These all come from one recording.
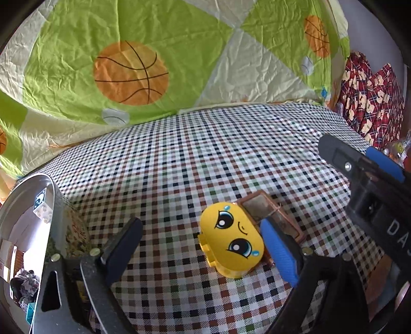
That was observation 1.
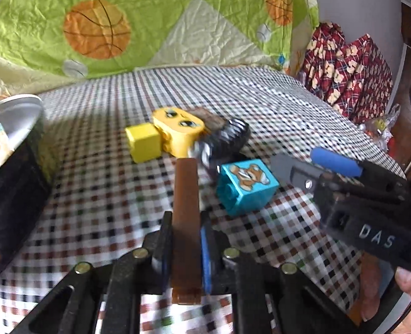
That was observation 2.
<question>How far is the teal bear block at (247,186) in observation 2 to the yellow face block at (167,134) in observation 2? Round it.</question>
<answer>about 9 cm</answer>
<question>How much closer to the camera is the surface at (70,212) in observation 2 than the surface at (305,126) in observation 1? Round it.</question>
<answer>15 cm</answer>
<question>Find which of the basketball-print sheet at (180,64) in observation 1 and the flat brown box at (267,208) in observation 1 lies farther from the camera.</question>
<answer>the basketball-print sheet</answer>
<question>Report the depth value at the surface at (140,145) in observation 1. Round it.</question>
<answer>about 27 cm</answer>
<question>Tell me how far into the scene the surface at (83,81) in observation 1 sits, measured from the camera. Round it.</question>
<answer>about 21 cm</answer>
